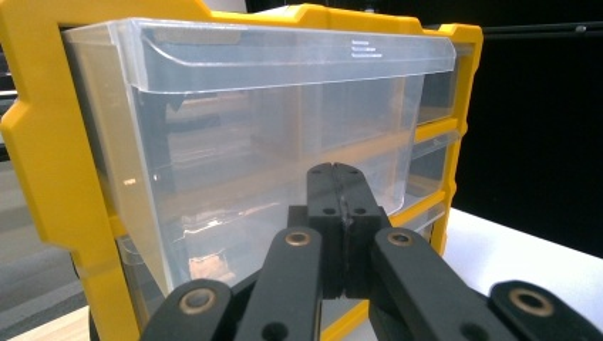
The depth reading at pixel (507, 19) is 40 in.
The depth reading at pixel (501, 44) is 40 in.
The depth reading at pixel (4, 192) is 41 in.
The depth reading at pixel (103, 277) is 6 in.
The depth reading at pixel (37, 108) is 4 in.
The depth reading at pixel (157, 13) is 5 in.
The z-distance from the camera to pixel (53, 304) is 49 in.
